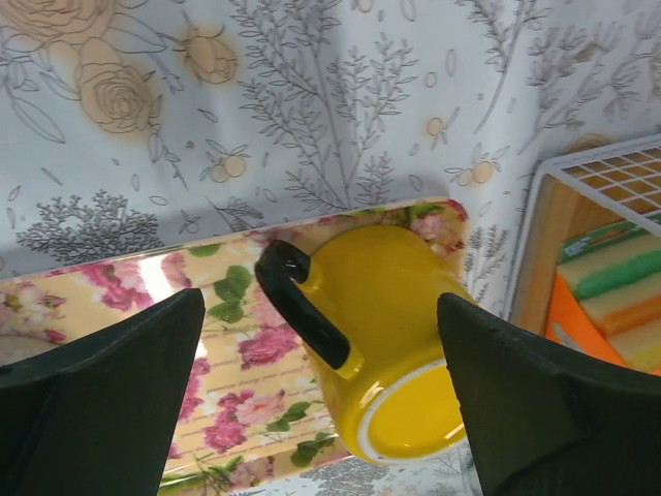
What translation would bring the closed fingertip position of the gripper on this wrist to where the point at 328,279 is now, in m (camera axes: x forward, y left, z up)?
(0.043, -0.004, 0.005)

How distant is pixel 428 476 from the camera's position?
1.304ft

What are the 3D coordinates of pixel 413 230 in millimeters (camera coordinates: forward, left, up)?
(224, -50, 11)

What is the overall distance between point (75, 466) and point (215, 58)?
0.466 ft

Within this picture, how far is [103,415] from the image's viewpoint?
84 millimetres

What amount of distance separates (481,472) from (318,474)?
0.273m

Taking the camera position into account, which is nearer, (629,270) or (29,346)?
(29,346)

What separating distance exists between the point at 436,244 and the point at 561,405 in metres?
0.164

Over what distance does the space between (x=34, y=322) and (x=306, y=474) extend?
0.245 m

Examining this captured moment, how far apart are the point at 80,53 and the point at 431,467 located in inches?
16.44

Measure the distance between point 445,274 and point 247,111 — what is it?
114mm

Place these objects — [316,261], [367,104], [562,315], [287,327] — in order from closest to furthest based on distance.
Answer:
[367,104] < [316,261] < [287,327] < [562,315]

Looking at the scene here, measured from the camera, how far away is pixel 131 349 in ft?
0.315

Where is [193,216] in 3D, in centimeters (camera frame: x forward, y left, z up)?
(18.9, 6.0, 1.6)

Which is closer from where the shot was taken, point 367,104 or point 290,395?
point 367,104

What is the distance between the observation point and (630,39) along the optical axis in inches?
7.76

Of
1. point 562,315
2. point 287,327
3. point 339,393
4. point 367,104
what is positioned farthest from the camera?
point 562,315

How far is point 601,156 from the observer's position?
8.68 inches

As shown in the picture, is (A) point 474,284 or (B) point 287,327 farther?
(A) point 474,284

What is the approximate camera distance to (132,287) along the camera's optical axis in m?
0.197

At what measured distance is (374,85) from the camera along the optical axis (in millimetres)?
178

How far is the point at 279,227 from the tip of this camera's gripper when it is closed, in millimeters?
52

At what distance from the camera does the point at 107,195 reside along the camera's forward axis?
17.4 centimetres

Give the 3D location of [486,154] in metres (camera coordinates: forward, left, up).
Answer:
(0.212, -0.086, 0.051)

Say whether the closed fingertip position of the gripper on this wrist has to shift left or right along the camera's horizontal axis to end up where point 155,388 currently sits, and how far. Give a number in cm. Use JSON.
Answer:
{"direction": "left", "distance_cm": 4.4}

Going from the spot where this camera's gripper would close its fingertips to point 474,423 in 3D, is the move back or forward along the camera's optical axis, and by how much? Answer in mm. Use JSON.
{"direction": "back", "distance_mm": 37}

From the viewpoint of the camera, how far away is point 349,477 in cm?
36.0
